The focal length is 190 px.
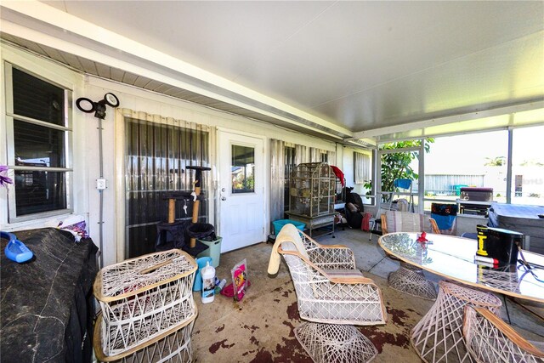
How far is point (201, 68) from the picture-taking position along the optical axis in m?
2.23

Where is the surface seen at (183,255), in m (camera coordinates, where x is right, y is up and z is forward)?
(-0.75, -0.63, 1.57)

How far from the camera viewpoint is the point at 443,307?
1.48 m

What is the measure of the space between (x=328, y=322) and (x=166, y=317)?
110 centimetres

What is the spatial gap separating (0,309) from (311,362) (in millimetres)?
1735

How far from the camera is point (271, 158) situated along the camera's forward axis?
3.95 m

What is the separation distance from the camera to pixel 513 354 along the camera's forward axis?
0.95 meters

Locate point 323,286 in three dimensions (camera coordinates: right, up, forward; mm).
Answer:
(399, -811, 1441)

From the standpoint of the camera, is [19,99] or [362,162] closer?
[19,99]

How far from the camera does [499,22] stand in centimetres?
150

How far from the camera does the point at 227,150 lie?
3.29 meters

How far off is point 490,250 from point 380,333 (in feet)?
3.81

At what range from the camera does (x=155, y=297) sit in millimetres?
1367

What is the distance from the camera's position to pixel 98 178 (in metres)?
2.16

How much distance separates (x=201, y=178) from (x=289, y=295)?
2039 mm

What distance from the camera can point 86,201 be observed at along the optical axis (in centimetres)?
211

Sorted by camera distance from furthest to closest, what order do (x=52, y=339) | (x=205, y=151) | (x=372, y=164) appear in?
1. (x=372, y=164)
2. (x=205, y=151)
3. (x=52, y=339)

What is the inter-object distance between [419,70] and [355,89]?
0.73 m

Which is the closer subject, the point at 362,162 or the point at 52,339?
the point at 52,339

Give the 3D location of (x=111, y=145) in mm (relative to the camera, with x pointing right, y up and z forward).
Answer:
(-1949, 434, 2260)

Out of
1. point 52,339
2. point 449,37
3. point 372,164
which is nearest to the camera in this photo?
point 52,339

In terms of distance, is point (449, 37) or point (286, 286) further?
point (286, 286)

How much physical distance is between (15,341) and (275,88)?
2959 millimetres
